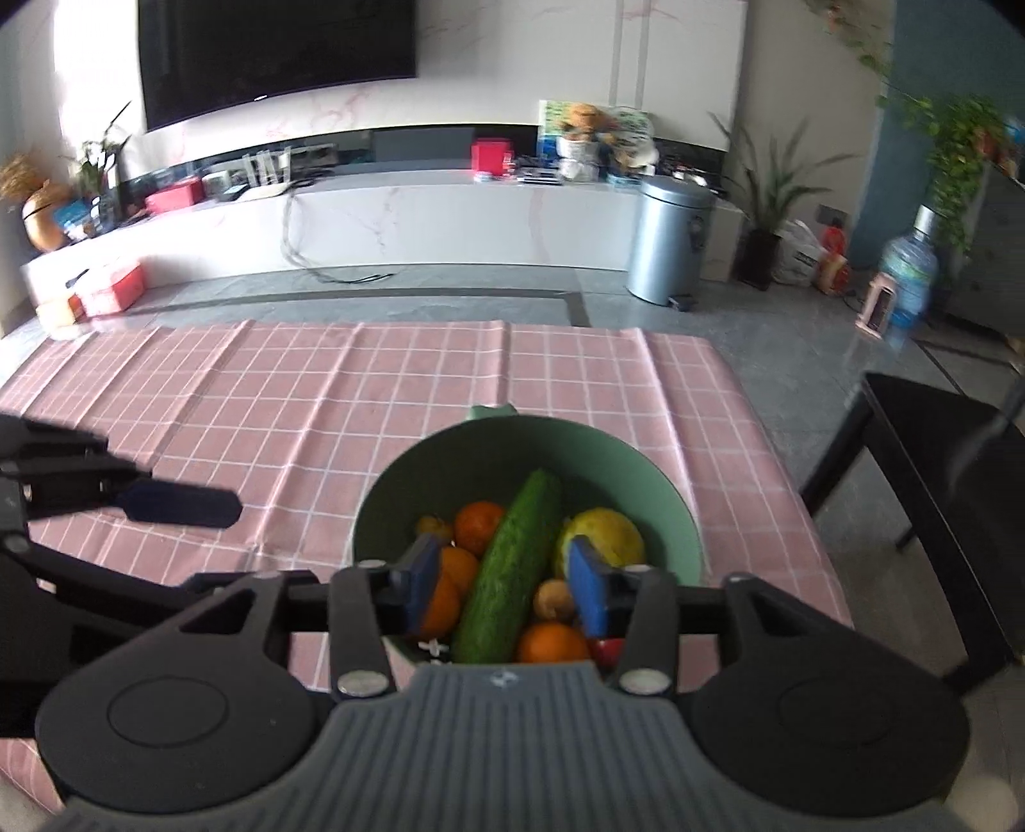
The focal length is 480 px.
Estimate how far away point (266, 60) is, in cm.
119.8
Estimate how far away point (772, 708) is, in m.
0.047
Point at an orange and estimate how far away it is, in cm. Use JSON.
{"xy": [546, 642], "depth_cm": 24.7}
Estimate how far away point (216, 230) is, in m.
1.513
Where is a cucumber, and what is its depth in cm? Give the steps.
Location: (514, 564)
Opposite edges: (482, 559), (540, 581)
Apparent size = √((540 − 482)² + (581 − 559)²) = 62 px
Actual size ≈ 3.6 cm
Depth = focal length × actual size / apparent size = 480 × 3.6 / 62 = 27.9 cm
